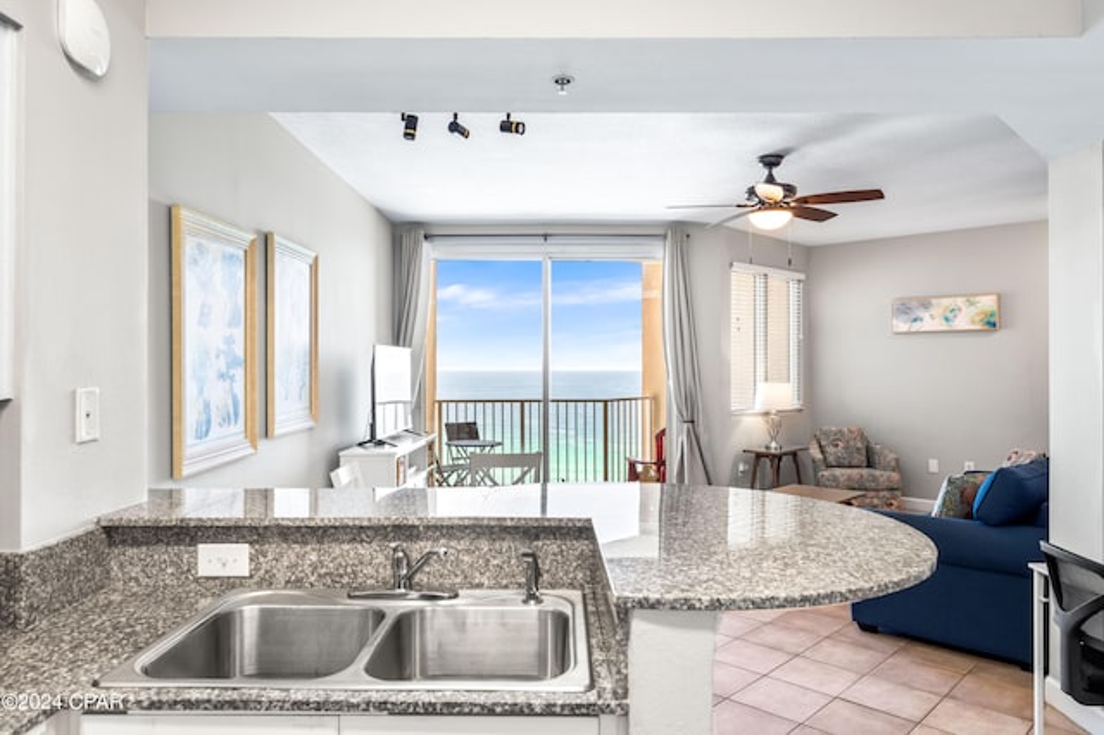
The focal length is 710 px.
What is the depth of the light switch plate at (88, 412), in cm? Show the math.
Edges: (87, 387), (87, 443)
Actual span ≈ 12.0 cm
Span in the image = 443 - 387 = 56 px
Depth = focal length * actual span / span in the image = 710 * 12.0 / 56 = 152.1 cm
